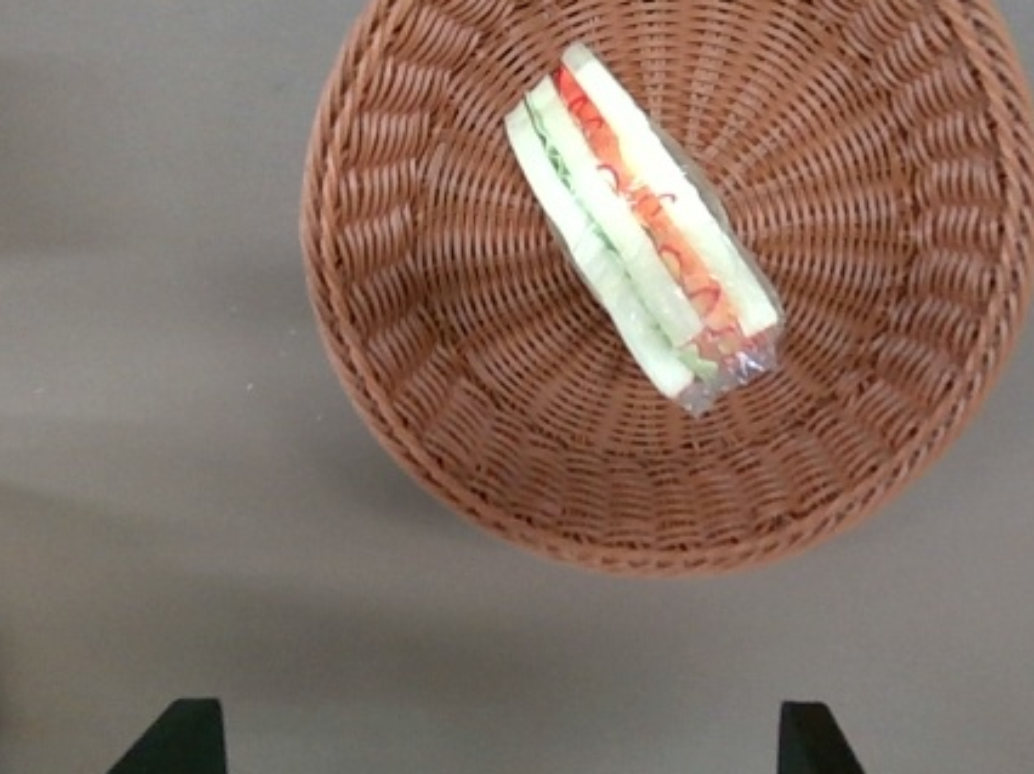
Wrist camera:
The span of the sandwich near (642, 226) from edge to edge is 53 millimetres.
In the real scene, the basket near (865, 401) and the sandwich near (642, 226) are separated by 155 millimetres, point to point.
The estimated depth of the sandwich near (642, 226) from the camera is 329 millimetres.
